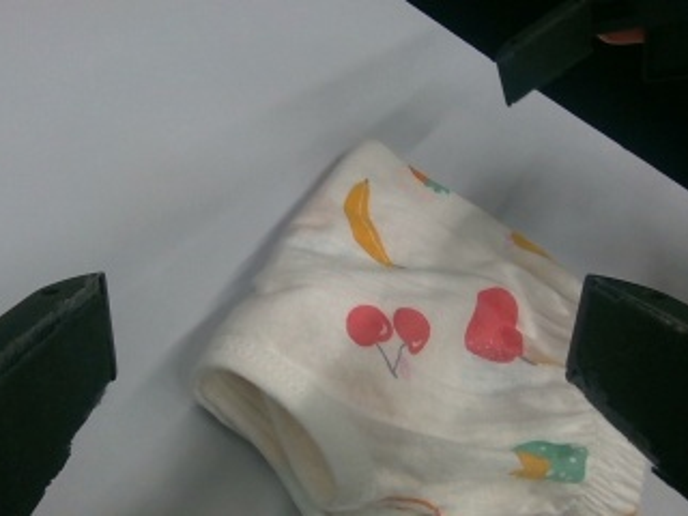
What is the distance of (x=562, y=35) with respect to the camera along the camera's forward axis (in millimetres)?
189

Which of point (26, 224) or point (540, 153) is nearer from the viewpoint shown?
point (26, 224)

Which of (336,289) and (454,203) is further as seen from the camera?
(454,203)

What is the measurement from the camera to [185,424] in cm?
13.7

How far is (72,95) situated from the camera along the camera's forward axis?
194 millimetres

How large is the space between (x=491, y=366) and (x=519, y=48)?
0.406 ft

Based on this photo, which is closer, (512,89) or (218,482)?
(218,482)

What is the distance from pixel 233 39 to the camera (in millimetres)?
269

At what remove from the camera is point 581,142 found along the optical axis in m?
0.364

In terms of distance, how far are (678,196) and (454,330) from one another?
0.996 feet

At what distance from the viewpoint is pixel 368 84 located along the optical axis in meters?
0.296

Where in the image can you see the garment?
[403,355]

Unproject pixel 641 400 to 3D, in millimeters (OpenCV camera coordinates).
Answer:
(46, 22, 76)

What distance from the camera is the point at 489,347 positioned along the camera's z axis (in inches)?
6.70

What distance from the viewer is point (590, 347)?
85mm

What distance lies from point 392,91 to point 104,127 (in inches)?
7.12

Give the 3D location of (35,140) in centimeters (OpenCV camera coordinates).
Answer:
(-12.2, -4.6, 17.3)

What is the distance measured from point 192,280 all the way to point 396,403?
3.24 inches
